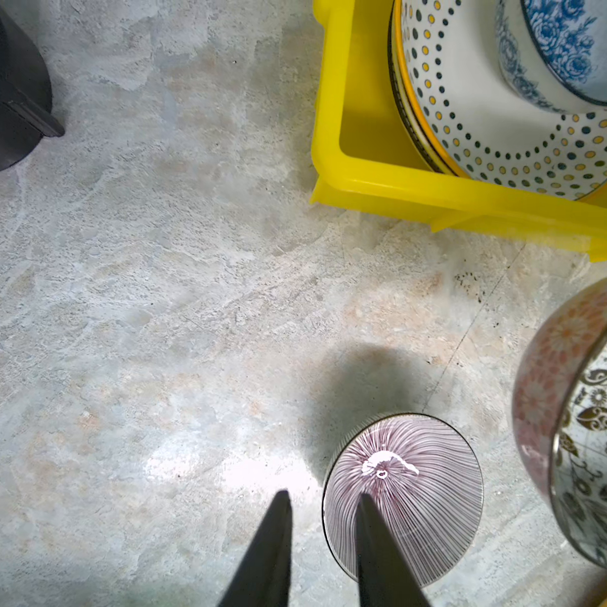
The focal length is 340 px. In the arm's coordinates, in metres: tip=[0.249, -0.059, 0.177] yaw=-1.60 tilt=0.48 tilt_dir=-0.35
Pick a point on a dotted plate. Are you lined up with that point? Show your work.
Dotted plate: at (500, 142)
Spot straight below the gripper: (282, 379)
Error right in the image ≈ 0.157 m
Error up in the image ≈ 0.165 m
Image right, in the arm's axes = (cos(yaw), sin(yaw)) = (cos(-1.60), sin(-1.60)) = (-0.029, -1.000)
Image up, in the arm's axes = (-sin(yaw), cos(yaw)) = (1.000, -0.029)
Move = error right · image right + error up · image up = 0.157 · (-0.029, -1.000) + 0.165 · (1.000, -0.029) = (0.160, -0.162) m
Goal = tip + move = (0.249, -0.059) + (0.160, -0.162) = (0.409, -0.221) m
Distance to move = √(0.160² + (-0.162)²) = 0.228 m
Lined up (within 0.02 m)? 0.228 ≥ 0.02, so no
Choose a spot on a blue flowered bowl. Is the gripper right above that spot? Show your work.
Blue flowered bowl: at (595, 47)
Spot straight below the gripper: (282, 379)
Error right in the image ≈ 0.218 m
Error up in the image ≈ 0.224 m
Image right, in the arm's axes = (cos(yaw), sin(yaw)) = (cos(-1.60), sin(-1.60)) = (-0.029, -1.000)
Image up, in the arm's axes = (-sin(yaw), cos(yaw)) = (1.000, -0.029)
Move = error right · image right + error up · image up = 0.218 · (-0.029, -1.000) + 0.224 · (1.000, -0.029) = (0.218, -0.224) m
Goal = tip + move = (0.249, -0.059) + (0.218, -0.224) = (0.467, -0.283) m
Distance to move = √(0.218² + (-0.224)²) = 0.313 m
Lined up (within 0.02 m)? 0.313 ≥ 0.02, so no
